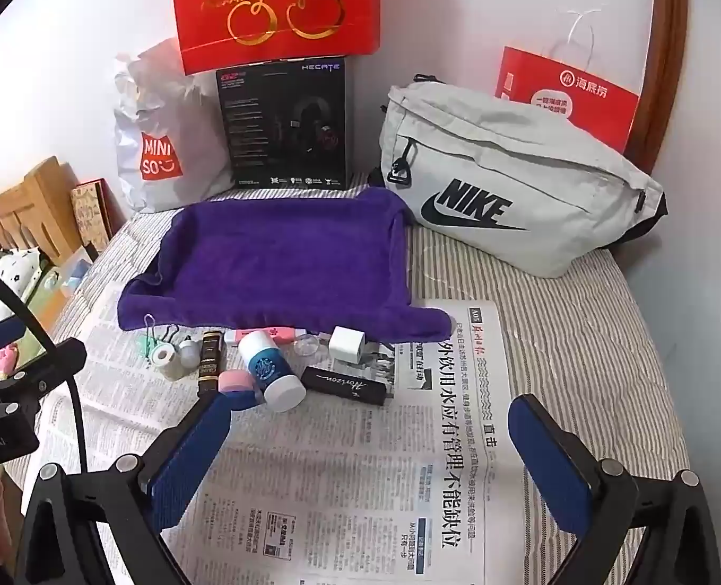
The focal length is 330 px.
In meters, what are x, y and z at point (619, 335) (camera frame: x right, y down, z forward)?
(0.342, 0.055, 0.327)

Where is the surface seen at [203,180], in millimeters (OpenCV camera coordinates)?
(-277, -199, 505)

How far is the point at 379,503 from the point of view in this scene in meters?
0.218

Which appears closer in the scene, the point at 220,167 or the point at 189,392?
the point at 189,392

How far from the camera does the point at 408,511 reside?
0.701 feet

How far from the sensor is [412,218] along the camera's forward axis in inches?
17.89

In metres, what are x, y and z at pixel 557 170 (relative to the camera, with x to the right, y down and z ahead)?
(0.234, -0.148, 0.320)

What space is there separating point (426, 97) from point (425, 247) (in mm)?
209

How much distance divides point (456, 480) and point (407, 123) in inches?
16.51

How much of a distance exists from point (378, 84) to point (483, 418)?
20.55 inches

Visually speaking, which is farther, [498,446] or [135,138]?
[135,138]

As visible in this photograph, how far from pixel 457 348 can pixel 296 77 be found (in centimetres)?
43.2

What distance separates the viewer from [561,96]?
354mm

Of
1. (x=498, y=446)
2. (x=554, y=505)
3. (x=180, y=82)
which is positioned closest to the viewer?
(x=554, y=505)

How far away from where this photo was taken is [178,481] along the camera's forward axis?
2.60 inches

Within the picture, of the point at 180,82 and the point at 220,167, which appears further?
the point at 220,167

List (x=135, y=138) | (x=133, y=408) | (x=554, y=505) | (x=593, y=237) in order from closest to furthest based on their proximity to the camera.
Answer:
(x=554, y=505) → (x=133, y=408) → (x=593, y=237) → (x=135, y=138)

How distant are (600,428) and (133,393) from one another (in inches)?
19.50

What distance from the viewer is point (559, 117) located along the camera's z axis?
321 mm

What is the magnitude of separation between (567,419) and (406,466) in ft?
0.559

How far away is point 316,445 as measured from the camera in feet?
0.832

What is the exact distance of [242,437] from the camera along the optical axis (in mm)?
257

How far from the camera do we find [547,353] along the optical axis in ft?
1.041
